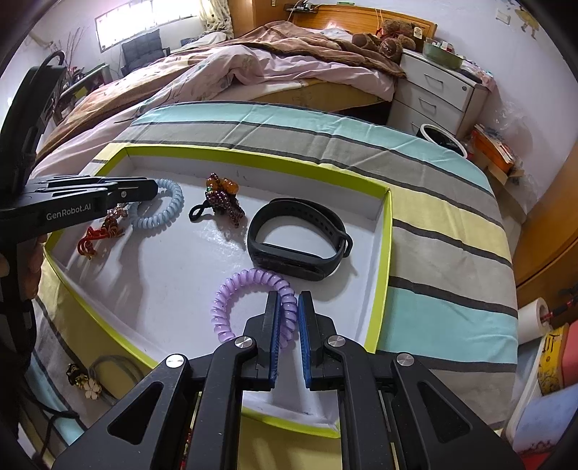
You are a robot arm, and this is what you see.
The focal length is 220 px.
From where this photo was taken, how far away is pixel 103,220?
~16.4 centimeters
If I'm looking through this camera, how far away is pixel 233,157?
~16.6 centimeters
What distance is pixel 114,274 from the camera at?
~13.8 centimeters
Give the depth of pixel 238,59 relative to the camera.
~51.0 centimeters
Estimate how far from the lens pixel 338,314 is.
~12.6 centimeters
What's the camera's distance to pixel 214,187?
~15.0 centimeters
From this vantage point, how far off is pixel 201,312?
~12.6 centimeters
